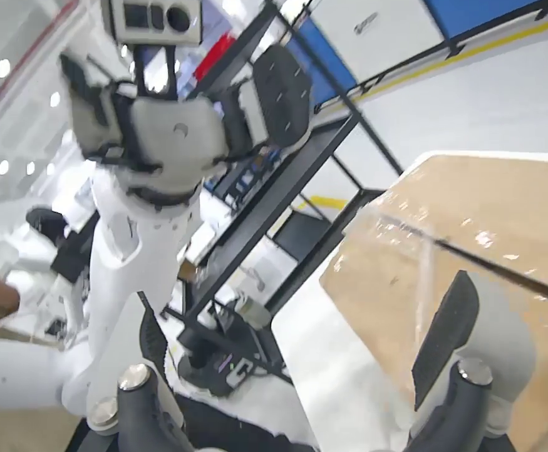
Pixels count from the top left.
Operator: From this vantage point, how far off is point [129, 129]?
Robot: 20.1 centimetres
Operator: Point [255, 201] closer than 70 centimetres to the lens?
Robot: no
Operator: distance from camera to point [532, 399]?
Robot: 14.5 centimetres
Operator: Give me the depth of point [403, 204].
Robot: 36.9 centimetres
